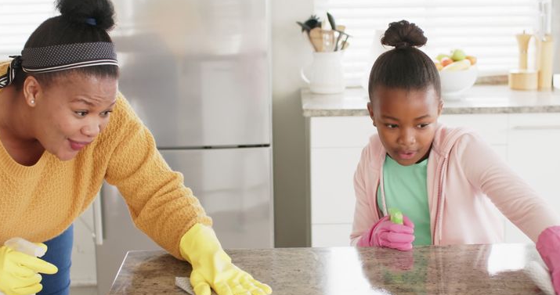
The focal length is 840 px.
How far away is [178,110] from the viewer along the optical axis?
3.18 meters

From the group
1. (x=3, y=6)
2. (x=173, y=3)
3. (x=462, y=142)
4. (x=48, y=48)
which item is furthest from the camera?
(x=3, y=6)

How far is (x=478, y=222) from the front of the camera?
1882 millimetres

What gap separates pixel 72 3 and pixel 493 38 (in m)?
2.65

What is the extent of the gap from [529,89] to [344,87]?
2.64ft

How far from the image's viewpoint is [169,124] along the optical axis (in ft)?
10.5

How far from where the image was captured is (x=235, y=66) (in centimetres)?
314

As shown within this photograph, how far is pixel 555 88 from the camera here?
3686 mm

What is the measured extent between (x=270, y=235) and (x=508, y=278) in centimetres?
185

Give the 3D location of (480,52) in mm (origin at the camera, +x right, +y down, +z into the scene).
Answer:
(911, -430, 3821)

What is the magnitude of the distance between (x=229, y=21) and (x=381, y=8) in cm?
94

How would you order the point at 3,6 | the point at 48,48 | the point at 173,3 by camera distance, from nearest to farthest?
the point at 48,48 → the point at 173,3 → the point at 3,6

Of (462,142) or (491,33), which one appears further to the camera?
(491,33)

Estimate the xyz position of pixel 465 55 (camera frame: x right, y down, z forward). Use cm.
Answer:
(78, -39, 352)

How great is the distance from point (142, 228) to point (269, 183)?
59.0 inches

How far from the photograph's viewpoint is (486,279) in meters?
1.50

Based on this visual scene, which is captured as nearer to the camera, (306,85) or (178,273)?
(178,273)

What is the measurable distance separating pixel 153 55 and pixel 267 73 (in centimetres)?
43

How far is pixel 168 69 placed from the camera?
3.15 m

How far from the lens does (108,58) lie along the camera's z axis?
1559 mm

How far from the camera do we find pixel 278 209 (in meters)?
3.86

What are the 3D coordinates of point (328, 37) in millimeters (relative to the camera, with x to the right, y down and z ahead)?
(201, -453, 3496)

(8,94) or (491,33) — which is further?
(491,33)
